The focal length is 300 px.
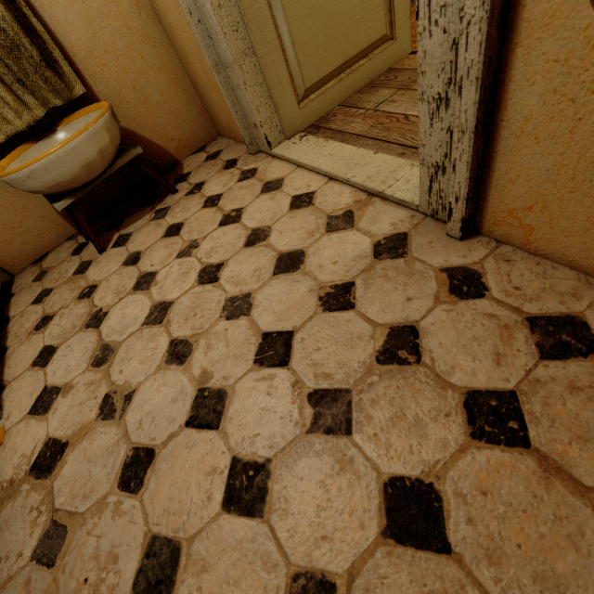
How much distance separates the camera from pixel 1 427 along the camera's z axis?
1198 millimetres

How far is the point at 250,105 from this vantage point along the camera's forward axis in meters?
1.65

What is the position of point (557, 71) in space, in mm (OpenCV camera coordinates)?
(516, -448, 588)

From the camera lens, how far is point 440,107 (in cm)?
81

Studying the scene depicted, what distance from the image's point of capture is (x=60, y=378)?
1272 mm

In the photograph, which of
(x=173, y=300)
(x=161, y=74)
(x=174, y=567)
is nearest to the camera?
(x=174, y=567)

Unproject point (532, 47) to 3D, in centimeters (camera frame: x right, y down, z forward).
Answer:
(47, -50, 59)

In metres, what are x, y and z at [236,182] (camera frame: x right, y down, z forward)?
(-0.37, -0.70, 1.81)

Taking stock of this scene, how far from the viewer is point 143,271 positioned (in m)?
1.56

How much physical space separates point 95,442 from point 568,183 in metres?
1.57

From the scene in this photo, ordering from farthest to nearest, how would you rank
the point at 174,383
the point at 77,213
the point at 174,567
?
the point at 77,213 > the point at 174,383 > the point at 174,567

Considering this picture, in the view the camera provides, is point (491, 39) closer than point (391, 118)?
Yes

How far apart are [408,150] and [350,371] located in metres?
1.13

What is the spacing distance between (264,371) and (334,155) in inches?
46.8

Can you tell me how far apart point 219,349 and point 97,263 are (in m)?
1.22

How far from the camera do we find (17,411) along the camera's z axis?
4.06ft

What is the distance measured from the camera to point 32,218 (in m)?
1.99

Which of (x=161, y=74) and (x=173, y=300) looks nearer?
(x=173, y=300)

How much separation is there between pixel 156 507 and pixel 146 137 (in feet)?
7.45

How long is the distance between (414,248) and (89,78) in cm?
218

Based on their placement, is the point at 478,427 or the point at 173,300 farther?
the point at 173,300

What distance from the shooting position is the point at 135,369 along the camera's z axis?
1155 mm

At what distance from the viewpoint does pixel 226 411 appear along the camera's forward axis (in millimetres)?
921
